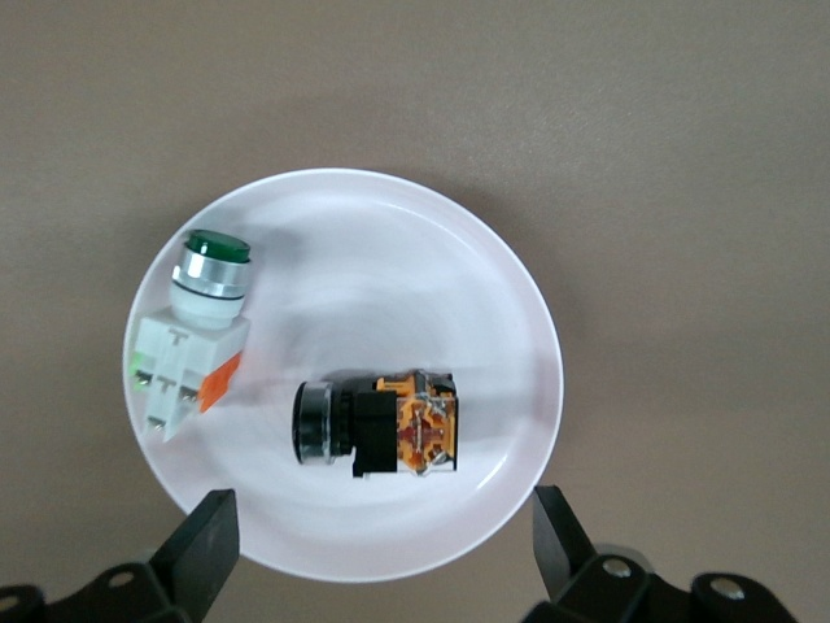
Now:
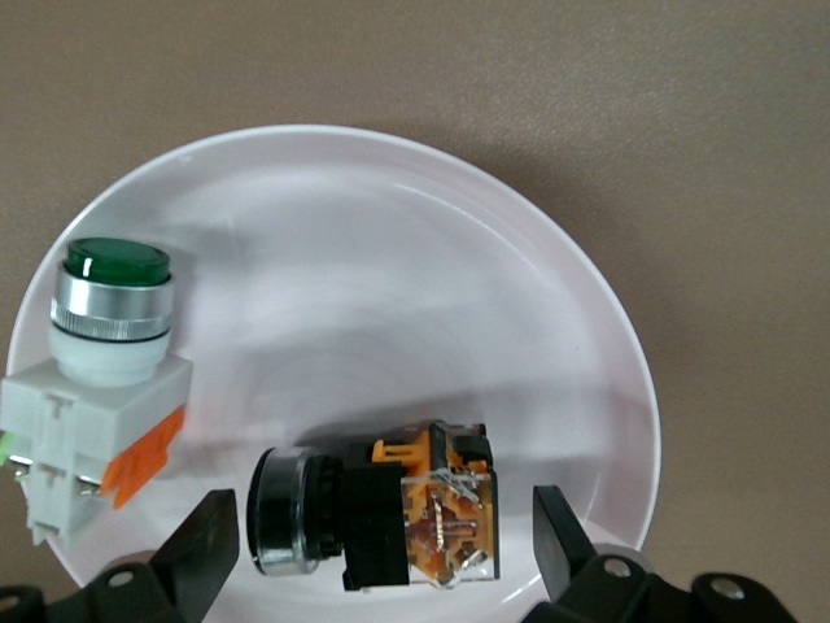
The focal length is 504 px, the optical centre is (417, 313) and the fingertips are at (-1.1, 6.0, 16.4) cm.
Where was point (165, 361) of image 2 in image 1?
[237, 317]
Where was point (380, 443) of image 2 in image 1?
[381, 379]
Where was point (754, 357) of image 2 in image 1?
[628, 337]
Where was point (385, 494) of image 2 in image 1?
[386, 408]
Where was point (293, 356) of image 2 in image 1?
[323, 320]
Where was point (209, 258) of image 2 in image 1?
[271, 249]
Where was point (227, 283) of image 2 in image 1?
[281, 267]
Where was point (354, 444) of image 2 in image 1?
[362, 381]
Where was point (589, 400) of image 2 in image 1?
[521, 359]
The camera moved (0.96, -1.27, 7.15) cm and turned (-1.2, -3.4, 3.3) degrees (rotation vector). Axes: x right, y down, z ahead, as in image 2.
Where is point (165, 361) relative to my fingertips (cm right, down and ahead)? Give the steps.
Same point in image 1: (237, 317)
Lens distortion: small
Without the rotation = (237, 317) rotated by (1.2, 3.4, -3.3) degrees = (270, 316)
Parallax in x = 270 − 165 = 105 px
Pixels from centre = 270 − 417 = -147 px
Depth = (focal length × move right − pixels from centre × move ahead) ÷ parallax = (504 × 0.96 − (-147) × 7.15) ÷ 105 = (483.84 − (-1051.05)) ÷ 105 = 1534.89 ÷ 105 = 14.6 cm
Right of the camera = (x − centre x) × depth ÷ focal length = (165 − 417) × 14.6 ÷ 504 = -7.3 cm
Down from the camera = (y − centre y) × depth ÷ focal length = (361 − 313) × 14.6 ÷ 504 = 1.4 cm
From the fingertips = (right, down, depth) − fingertips = (-7.3, 1.4, 14.6) − (-1.1, 6.0, 16.4) = (-6.2, -4.6, -1.8) cm
Is that point where the fingertips would close? no
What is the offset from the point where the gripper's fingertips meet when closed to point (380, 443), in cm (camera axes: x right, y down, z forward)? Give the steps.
Same point in image 1: (381, 379)
Lens distortion: small
Without the rotation = (381, 379) rotated by (1.2, 3.4, -3.3) degrees = (415, 369)
Parallax in y = 369 − 443 = -74 px
Pixels from centre = 369 − 313 = 56 px
Depth = (focal length × move down − pixels from centre × move ahead) ÷ parallax = (504 × (-1.27) − 56 × 7.15) ÷ (-74) = (-640.08 − 400.4) ÷ (-74) = -1040.48 ÷ (-74) = 14.1 cm
Right of the camera = (x − centre x) × depth ÷ focal length = (380 − 417) × 14.1 ÷ 504 = -1.0 cm
Down from the camera = (y − centre y) × depth ÷ focal length = (443 − 313) × 14.1 ÷ 504 = 3.6 cm
From the fingertips = (right, down, depth) − fingertips = (-1.0, 3.6, 14.1) − (-1.1, 6.0, 16.4) = (0.1, -2.4, -2.3) cm
Is that point where the fingertips would close? no
